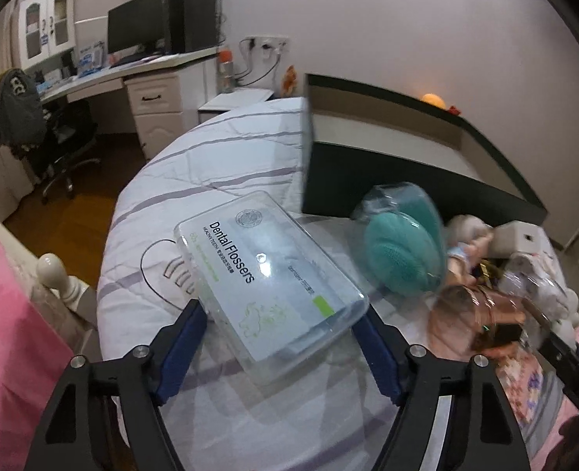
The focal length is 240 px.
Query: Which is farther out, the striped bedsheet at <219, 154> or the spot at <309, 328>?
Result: striped bedsheet at <219, 154>
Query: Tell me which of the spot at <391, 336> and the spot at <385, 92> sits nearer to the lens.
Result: spot at <391, 336>
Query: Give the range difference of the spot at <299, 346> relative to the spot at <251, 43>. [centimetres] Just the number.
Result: -95.8
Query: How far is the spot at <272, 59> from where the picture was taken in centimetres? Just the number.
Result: 110.1
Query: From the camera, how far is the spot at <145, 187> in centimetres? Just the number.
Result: 16.3
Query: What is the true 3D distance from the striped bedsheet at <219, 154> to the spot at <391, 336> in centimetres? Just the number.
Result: 19.1
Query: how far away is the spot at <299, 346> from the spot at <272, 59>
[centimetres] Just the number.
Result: 146.7
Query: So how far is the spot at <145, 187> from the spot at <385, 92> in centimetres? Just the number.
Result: 34.1
